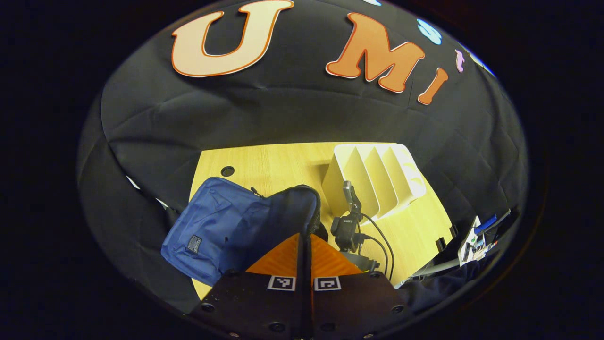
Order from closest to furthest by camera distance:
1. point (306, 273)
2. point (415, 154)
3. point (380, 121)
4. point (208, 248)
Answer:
point (306, 273)
point (208, 248)
point (380, 121)
point (415, 154)

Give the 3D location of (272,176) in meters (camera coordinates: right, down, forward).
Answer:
(-0.107, 0.005, 0.555)

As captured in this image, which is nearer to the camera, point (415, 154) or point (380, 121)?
point (380, 121)

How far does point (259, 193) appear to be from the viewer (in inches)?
19.72

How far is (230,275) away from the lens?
0.06 meters

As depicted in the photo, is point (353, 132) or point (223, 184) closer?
point (223, 184)

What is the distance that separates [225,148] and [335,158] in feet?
1.55

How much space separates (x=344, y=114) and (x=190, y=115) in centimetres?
58.1

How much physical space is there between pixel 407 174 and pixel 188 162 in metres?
0.92

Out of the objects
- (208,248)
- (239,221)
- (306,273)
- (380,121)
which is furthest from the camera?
(380,121)

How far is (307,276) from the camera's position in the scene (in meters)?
0.07

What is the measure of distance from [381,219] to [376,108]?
1.658 ft

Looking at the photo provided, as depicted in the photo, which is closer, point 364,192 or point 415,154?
point 364,192

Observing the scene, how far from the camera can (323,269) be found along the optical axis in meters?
0.08

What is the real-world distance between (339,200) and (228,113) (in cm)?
48.9

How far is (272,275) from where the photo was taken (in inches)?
2.93

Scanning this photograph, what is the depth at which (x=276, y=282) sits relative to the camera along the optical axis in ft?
0.20

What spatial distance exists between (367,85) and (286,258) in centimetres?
58.5

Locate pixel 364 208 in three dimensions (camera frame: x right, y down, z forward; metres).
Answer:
(0.203, 0.120, 0.446)

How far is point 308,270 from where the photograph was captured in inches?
3.17

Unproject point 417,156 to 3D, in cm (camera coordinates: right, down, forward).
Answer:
(105.3, -18.9, 105.3)

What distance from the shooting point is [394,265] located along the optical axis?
1.182 ft

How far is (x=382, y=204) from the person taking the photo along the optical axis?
461 millimetres
